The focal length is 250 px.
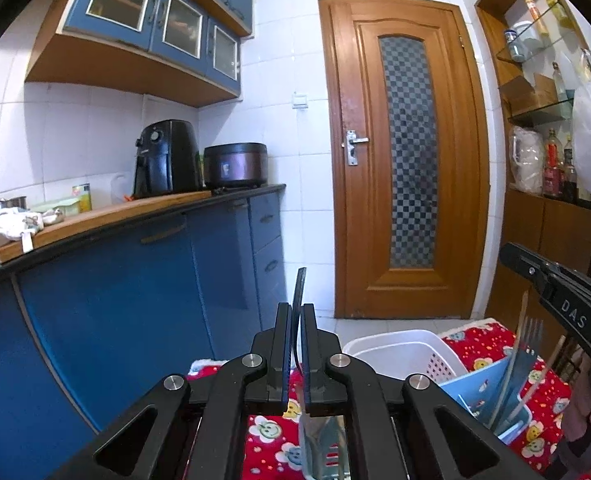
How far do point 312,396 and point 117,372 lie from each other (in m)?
0.516

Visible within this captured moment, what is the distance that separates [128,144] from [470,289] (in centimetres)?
189.8

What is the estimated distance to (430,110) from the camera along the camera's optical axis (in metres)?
1.035

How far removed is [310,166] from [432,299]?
1.001 meters

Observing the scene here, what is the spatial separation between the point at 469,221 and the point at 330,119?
0.900 meters

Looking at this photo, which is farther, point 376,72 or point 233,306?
point 376,72

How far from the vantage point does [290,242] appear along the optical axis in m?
1.411

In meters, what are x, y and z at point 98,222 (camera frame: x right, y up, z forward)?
(-0.335, 0.032, 0.334)

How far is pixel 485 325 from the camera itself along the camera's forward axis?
1.163ft

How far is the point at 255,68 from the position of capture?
1191 mm

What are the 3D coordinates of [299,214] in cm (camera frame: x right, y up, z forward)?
(2.3, 13.7, 135.7)

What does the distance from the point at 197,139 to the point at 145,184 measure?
75.7 cm

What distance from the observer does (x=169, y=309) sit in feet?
1.785

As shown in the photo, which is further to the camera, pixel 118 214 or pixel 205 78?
pixel 205 78

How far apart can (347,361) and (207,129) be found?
5.098 feet

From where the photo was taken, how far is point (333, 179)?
1241 mm

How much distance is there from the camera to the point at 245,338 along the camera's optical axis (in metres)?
0.949

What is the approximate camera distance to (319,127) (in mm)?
1211

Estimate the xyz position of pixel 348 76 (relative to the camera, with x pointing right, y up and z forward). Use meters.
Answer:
(0.270, 0.834, 1.076)

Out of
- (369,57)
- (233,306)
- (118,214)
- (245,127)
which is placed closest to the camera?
(118,214)

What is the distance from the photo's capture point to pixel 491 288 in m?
1.065

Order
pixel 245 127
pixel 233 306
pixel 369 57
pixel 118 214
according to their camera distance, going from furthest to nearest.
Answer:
pixel 245 127 > pixel 369 57 > pixel 233 306 > pixel 118 214

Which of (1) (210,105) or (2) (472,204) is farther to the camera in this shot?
(1) (210,105)
